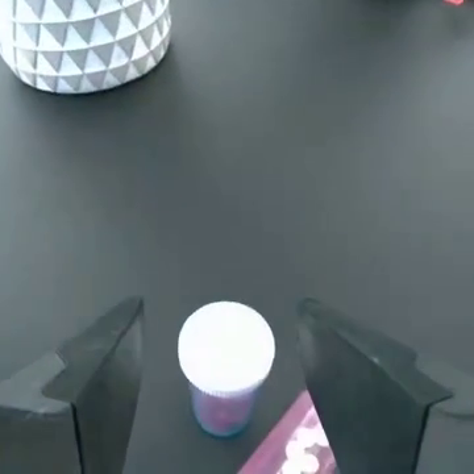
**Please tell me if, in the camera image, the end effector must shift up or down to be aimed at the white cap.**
Down

